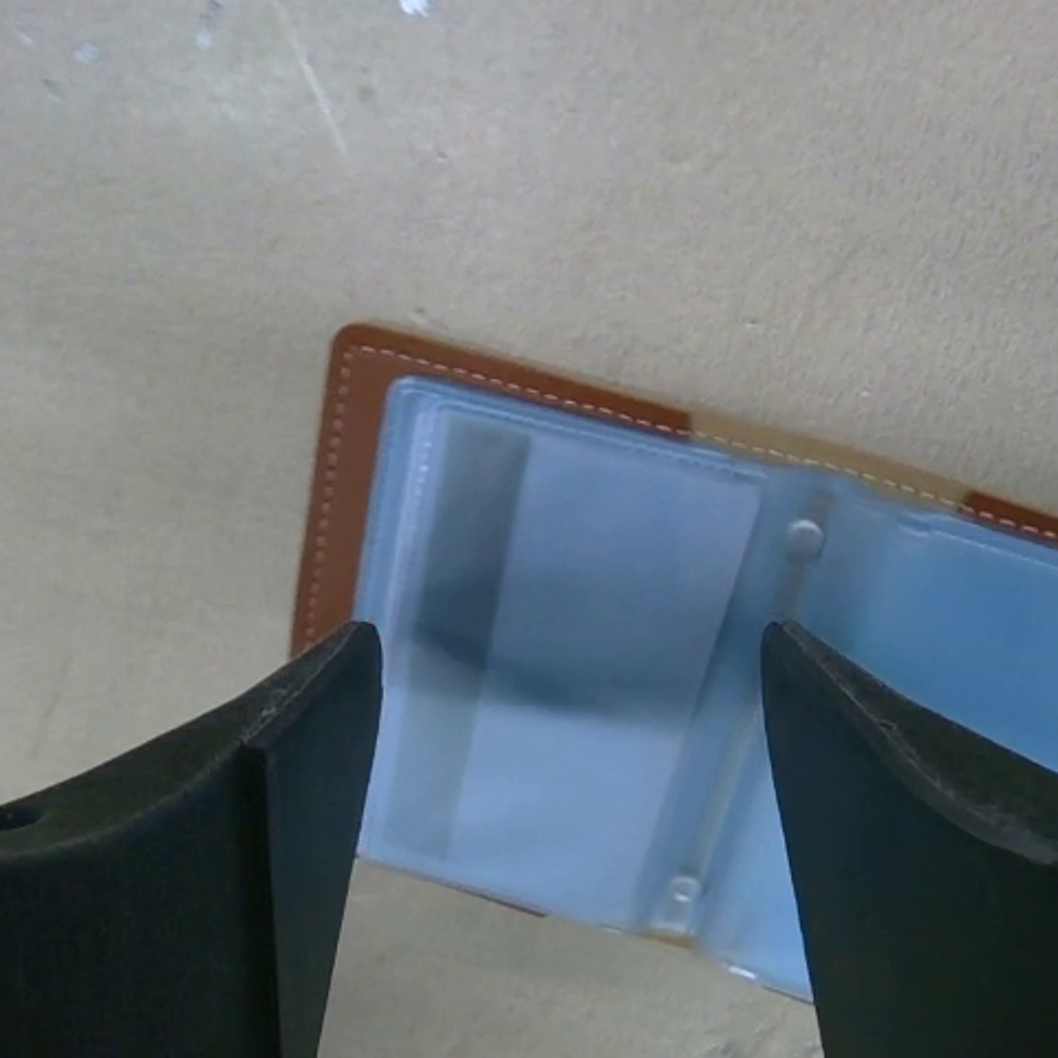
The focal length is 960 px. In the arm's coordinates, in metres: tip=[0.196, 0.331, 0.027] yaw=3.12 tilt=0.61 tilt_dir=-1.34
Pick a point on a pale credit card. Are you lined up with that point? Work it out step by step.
Pale credit card: at (598, 640)
Going straight down, the gripper lands at: (585, 610)
Error right in the image ≈ 0.002 m
Error up in the image ≈ -0.006 m
Image right, in the arm's axes = (cos(yaw), sin(yaw)) = (cos(3.12), sin(3.12)) = (-1.000, 0.022)
Image up, in the arm's axes = (-sin(yaw), cos(yaw)) = (-0.022, -1.000)
Move = error right × image right + error up × image up = 0.002 × (-1.000, 0.022) + (-0.006) × (-0.022, -1.000) = (-0.002, 0.006) m
Goal = tip + move = (0.196, 0.331) + (-0.002, 0.006) = (0.194, 0.337) m
Length of the move = √((-0.002)² + 0.006²) = 0.006 m
Lined up (within 0.02 m)? 0.006 < 0.02, so yes
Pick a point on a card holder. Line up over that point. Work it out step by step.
Card holder: at (1039, 629)
Going straight down, the gripper lands at: (585, 610)
Error right in the image ≈ 0.073 m
Error up in the image ≈ 0.001 m
Image right, in the arm's axes = (cos(yaw), sin(yaw)) = (cos(3.12), sin(3.12)) = (-1.000, 0.022)
Image up, in the arm's axes = (-sin(yaw), cos(yaw)) = (-0.022, -1.000)
Move = error right × image right + error up × image up = 0.073 × (-1.000, 0.022) + 0.001 × (-0.022, -1.000) = (-0.073, 0.001) m
Goal = tip + move = (0.196, 0.331) + (-0.073, 0.001) = (0.123, 0.332) m
Length of the move = √((-0.073)² + 0.001²) = 0.073 m
Lined up before the move (within 0.02 m)? 0.073 ≥ 0.02, so no
